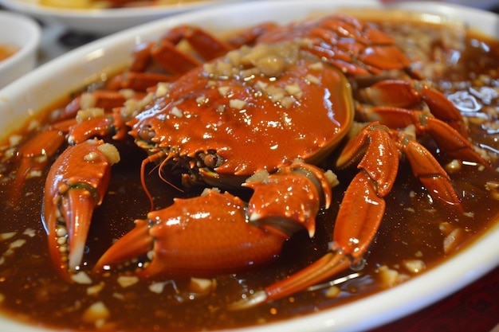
(1) To grasp the crab leg at 348,216, what opening width is needed?
Options: 2.1 centimeters | 3.3 centimeters
Solution: 2.1 centimeters
(2) what is distance of the crab claw at 224,227 to the camera
Options: 32.2 centimeters | 16.1 centimeters
Solution: 32.2 centimeters
(3) Depth estimate for the whole crab, please.
Options: 36.0 centimeters | 22.5 centimeters
Solution: 36.0 centimeters
(4) Quick check: width of the crab claw at 224,227?
Options: 2.3 centimeters | 3.9 centimeters | 11.6 centimeters | 6.8 centimeters
Solution: 3.9 centimeters
(5) The red crab shell at 251,111 and the whole crab at 252,148: distance?
Options: 2.6 centimeters | 4.6 centimeters | 8.1 centimeters | 14.3 centimeters
Solution: 2.6 centimeters
